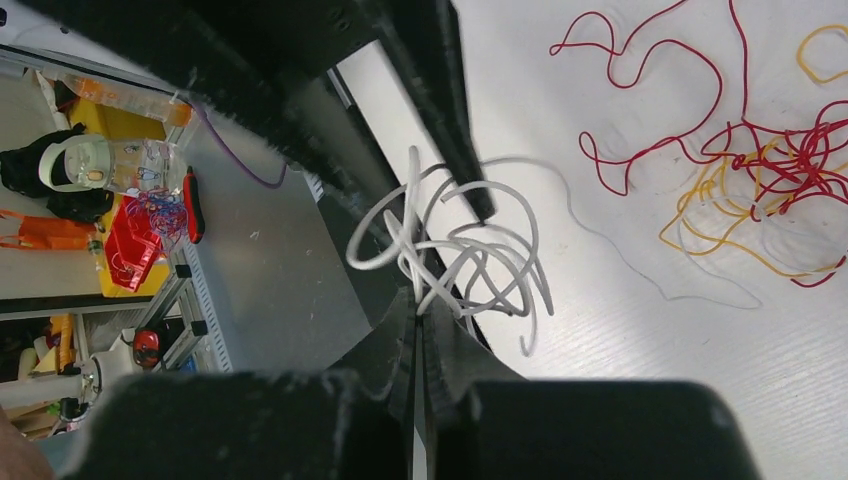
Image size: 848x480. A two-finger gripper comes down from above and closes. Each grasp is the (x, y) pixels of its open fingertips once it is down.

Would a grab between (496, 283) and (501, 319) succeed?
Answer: Yes

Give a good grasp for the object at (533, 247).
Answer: [[498, 243], [501, 340]]

